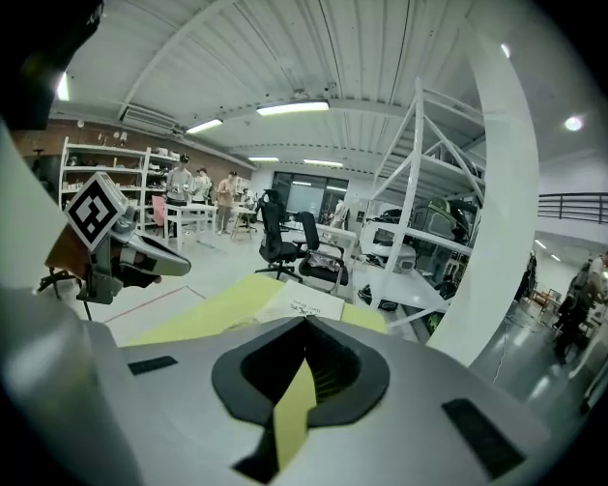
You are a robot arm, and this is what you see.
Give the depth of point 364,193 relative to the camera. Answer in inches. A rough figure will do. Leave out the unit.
188
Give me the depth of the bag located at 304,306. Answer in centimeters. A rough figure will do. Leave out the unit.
50
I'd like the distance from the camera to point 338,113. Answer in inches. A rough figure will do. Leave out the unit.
85
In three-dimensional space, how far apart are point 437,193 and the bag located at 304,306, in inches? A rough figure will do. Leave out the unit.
60
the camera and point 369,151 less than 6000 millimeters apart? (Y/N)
Y
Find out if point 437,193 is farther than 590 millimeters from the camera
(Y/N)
Y
